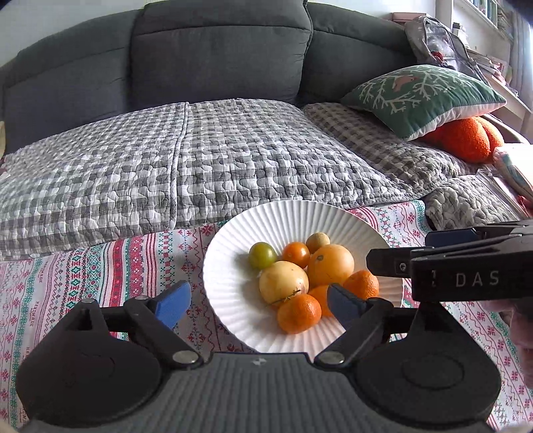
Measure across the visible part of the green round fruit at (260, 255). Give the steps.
Actual size: about 2.9 cm
Endpoints: (249, 261), (273, 249)
Apparent size = sqrt((273 - 249)^2 + (261 - 249)^2) = 27 px
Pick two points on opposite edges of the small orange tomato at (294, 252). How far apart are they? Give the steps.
Actual size: about 2.9 cm
Endpoints: (284, 248), (309, 258)
Apparent size = sqrt((309 - 284)^2 + (258 - 248)^2) = 27 px
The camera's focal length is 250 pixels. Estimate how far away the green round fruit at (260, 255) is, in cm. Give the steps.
Depth = focal length * actual size / apparent size = 250 * 2.9 / 27 = 26.9 cm
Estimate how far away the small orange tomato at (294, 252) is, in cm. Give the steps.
Depth = focal length * actual size / apparent size = 250 * 2.9 / 27 = 26.9 cm
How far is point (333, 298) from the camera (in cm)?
12.8
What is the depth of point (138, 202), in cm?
30.5
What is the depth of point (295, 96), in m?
0.738
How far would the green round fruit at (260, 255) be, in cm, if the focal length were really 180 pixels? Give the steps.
Depth = focal length * actual size / apparent size = 180 * 2.9 / 27 = 19.3 cm
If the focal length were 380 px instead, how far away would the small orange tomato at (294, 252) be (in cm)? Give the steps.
Depth = focal length * actual size / apparent size = 380 * 2.9 / 27 = 40.8 cm
